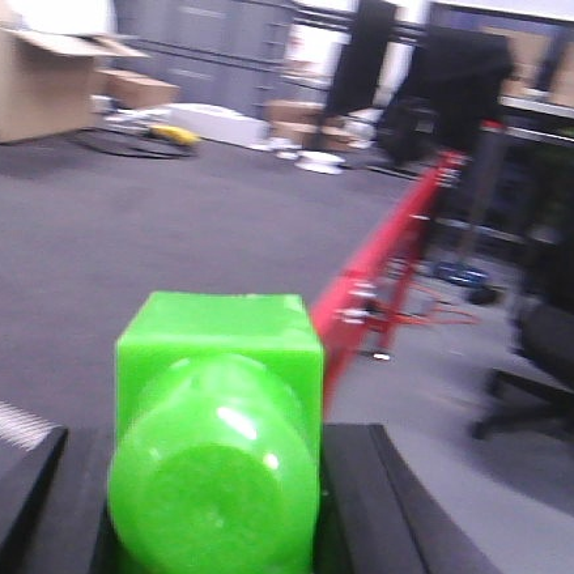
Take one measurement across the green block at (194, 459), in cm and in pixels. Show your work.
True size ≈ 3.0 cm
Edge pixels: (112, 458), (320, 463)
Size in the image = √((320 − 112)² + (463 − 458)²) = 208 px
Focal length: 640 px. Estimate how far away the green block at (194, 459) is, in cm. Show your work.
Depth = focal length × true size ÷ size in the image = 640 × 3.0 ÷ 208 = 9.2 cm
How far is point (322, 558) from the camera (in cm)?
9.4
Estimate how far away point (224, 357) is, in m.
0.098
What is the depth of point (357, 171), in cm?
185.3
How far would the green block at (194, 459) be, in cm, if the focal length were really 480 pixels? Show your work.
Depth = focal length × true size ÷ size in the image = 480 × 3.0 ÷ 208 = 6.9 cm
